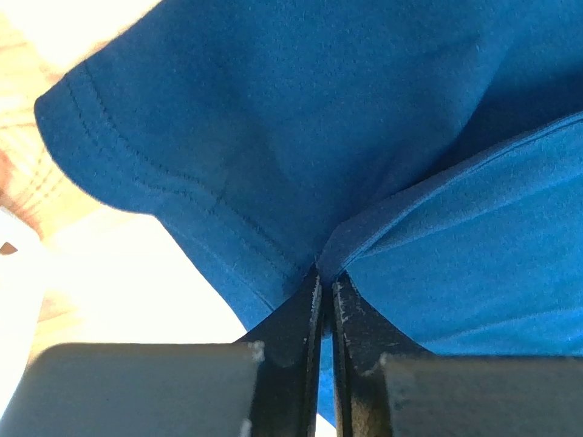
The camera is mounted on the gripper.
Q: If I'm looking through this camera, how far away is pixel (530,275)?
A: The camera sees pixel (530,275) at a depth of 6.5 inches.
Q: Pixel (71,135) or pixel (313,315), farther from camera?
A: When pixel (71,135) and pixel (313,315) are compared by camera distance, the farther is pixel (71,135).
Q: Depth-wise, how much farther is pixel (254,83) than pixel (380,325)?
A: The distance from the camera to pixel (254,83) exceeds that to pixel (380,325) by 1.4 inches.
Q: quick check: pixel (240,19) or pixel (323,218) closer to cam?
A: Measured from the camera, the closer of pixel (240,19) and pixel (323,218) is pixel (240,19).
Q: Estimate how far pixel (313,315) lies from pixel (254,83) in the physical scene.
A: As the crow flies, pixel (254,83) to pixel (313,315) is 2.8 inches.
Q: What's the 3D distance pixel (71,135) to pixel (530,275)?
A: From pixel (71,135) to pixel (530,275) it is 7.3 inches.
